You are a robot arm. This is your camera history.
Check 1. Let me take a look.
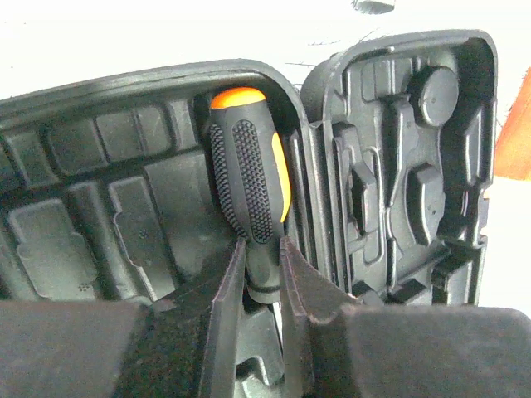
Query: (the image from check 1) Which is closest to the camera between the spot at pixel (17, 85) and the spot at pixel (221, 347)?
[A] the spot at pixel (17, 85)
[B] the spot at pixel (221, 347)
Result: B
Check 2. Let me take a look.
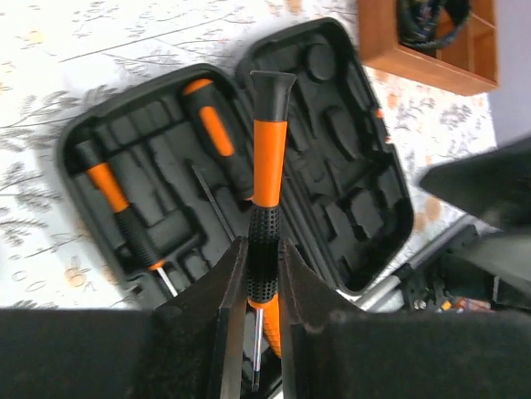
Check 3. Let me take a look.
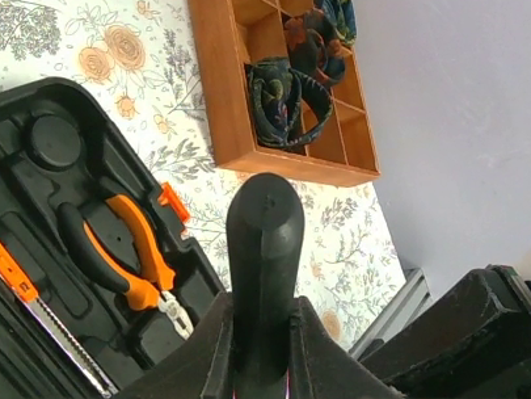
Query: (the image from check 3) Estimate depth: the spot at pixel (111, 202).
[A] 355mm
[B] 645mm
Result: A
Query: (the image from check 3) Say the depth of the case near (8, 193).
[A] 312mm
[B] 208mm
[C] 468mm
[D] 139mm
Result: A
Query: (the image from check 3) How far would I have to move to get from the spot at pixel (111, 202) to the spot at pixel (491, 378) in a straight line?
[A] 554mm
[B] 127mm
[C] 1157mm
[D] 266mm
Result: D
